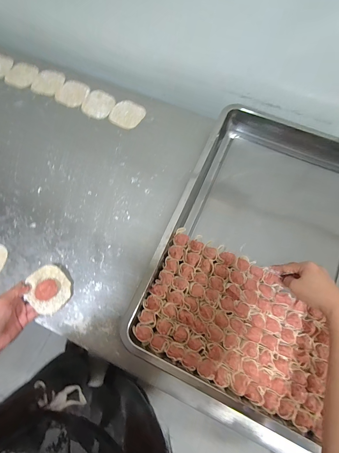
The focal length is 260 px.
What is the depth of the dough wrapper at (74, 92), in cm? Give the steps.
Edge pixels: (79, 81), (64, 105)
Real span ≈ 7.5 cm
Span in pixels = √((79 − 64)² + (105 − 81)²) = 28 px
Distance from the camera = focal length × real span / span in pixels = 260 × 7.5 / 28 = 69.6 cm
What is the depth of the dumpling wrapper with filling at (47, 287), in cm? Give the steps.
Edge pixels: (30, 305), (64, 271)
Real span ≈ 9.0 cm
Span in pixels = √((64 − 30)² + (305 − 271)²) = 48 px
Distance from the camera = focal length × real span / span in pixels = 260 × 9.0 / 48 = 48.8 cm
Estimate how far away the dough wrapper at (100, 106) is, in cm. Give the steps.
Edge pixels: (106, 92), (90, 117)
Real span ≈ 7.8 cm
Span in pixels = √((106 − 90)² + (117 − 92)²) = 30 px
Distance from the camera = focal length × real span / span in pixels = 260 × 7.8 / 30 = 67.6 cm
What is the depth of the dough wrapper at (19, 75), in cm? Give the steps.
Edge pixels: (9, 70), (33, 81)
Real span ≈ 7.2 cm
Span in pixels = √((33 − 9)² + (81 − 70)²) = 26 px
Distance from the camera = focal length × real span / span in pixels = 260 × 7.2 / 26 = 72.0 cm
